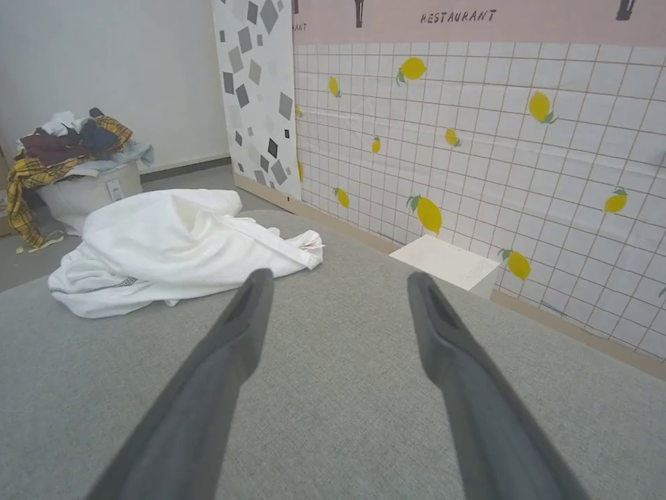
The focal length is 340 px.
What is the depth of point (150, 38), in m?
1.606
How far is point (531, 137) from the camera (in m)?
0.698
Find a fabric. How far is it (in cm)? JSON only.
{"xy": [25, 386], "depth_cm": 27.1}
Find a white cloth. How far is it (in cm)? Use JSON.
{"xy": [166, 248], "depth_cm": 33.9}
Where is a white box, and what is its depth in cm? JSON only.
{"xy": [429, 254], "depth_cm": 88.4}
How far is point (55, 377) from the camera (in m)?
0.278
